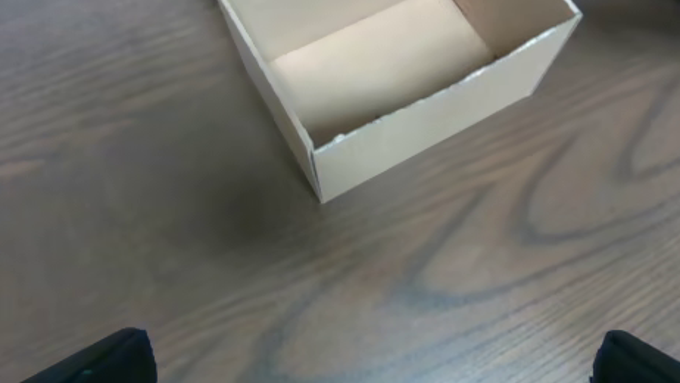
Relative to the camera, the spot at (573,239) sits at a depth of 34 cm.
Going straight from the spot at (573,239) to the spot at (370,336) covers 16 cm.
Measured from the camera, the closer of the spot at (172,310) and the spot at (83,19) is the spot at (172,310).
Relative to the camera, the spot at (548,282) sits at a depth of 33 cm.
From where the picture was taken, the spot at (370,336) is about 32 cm away.
